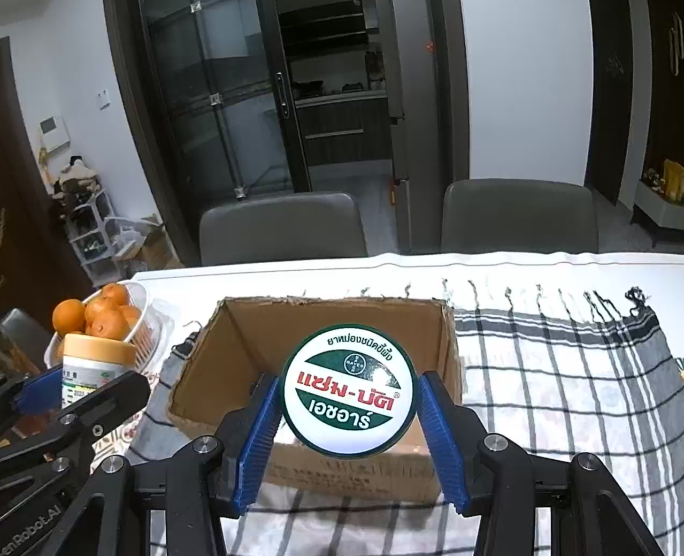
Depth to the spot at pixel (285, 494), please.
Along the camera's viewing axis, the spot at pixel (285, 494) is 0.293 m out.
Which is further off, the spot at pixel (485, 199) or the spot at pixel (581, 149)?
Seen from the camera, of the spot at pixel (485, 199) and the spot at pixel (581, 149) the further one is the spot at pixel (581, 149).
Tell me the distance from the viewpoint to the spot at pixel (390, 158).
Looking through the camera, the spot at pixel (390, 158) is about 3.168 m away.
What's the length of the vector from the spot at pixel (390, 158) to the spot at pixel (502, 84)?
The spot at pixel (502, 84) lies at a distance from the spot at pixel (390, 158) of about 2.191 m.
